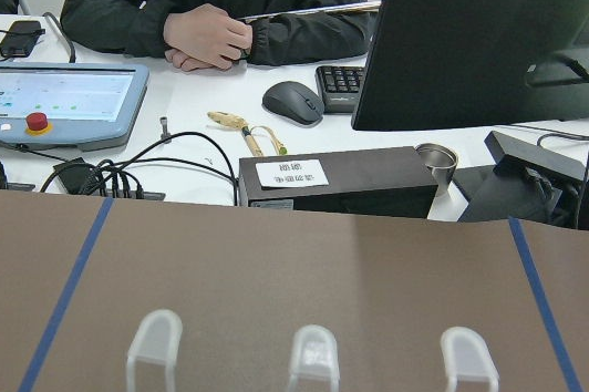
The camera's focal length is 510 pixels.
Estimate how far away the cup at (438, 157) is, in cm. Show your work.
True size ~ 6.1 cm
Endpoints: (432, 142), (449, 183)
Size in the image = sqrt((449 - 432)**2 + (183 - 142)**2) = 44 px
Distance from the camera = focal length * true size / size in the image = 510 * 6.1 / 44 = 70.7 cm
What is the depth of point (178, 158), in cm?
73.5
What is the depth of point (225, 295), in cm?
43.3
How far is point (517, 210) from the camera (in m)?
0.613
